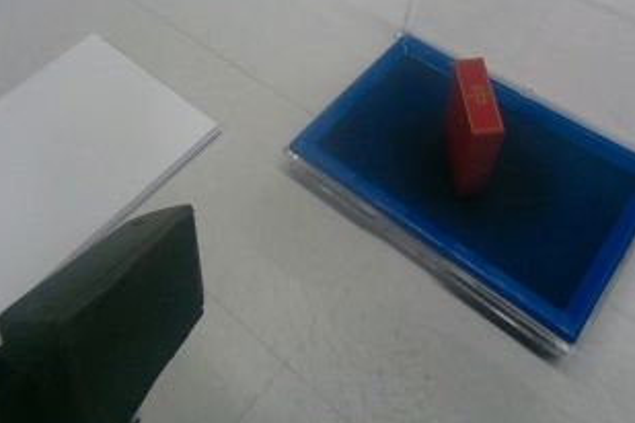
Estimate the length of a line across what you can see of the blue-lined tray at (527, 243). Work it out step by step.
Actual size ≈ 13.1 cm
Edges: (332, 104), (616, 264)
Apparent size = √((616 − 332)² + (264 − 104)²) = 326 px
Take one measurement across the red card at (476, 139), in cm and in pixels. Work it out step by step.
Actual size ≈ 4.9 cm
Edges: (467, 59), (482, 190)
Apparent size = √((482 − 467)² + (190 − 59)²) = 132 px
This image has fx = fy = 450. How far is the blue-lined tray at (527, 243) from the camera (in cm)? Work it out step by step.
Distance = focal length × actual size / apparent size = 450 × 13.1 / 326 = 18.1 cm
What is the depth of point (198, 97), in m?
0.227
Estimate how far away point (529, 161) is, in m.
0.183
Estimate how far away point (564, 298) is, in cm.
15.5
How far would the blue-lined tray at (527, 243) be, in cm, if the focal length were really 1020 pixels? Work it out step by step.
Distance = focal length × actual size / apparent size = 1020 × 13.1 / 326 = 41.0 cm
